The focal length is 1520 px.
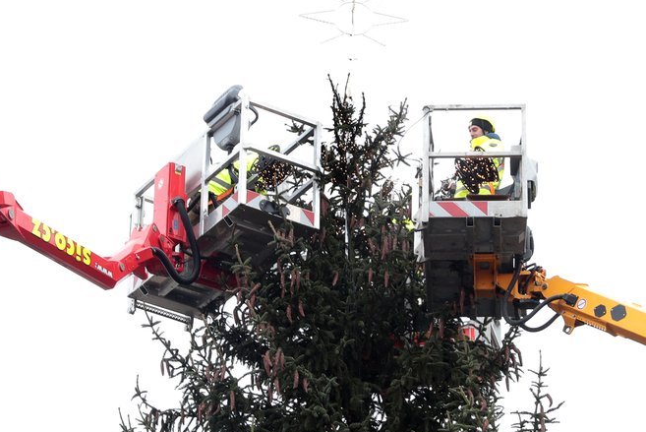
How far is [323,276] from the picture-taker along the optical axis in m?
18.1

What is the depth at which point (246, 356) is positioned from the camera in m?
18.5

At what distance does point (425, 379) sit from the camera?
17460 mm

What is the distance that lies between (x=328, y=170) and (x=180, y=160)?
1.90 meters

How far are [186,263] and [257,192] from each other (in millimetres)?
1368

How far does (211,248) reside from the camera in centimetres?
1837

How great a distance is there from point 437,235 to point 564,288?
6.42 feet

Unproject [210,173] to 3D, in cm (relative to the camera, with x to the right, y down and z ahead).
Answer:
(-131, -49, 1784)

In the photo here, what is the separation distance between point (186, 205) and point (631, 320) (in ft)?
17.7

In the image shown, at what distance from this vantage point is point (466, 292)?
58.7 feet

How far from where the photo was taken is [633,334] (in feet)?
57.0

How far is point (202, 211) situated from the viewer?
59.0 feet

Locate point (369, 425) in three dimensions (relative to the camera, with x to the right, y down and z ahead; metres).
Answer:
(0.54, 2.43, 17.65)

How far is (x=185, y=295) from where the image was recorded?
1921 cm

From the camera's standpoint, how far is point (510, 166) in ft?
56.4

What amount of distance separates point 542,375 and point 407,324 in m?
2.60

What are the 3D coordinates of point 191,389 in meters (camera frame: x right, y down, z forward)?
(-1.54, 2.02, 17.79)

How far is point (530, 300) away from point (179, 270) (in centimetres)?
419
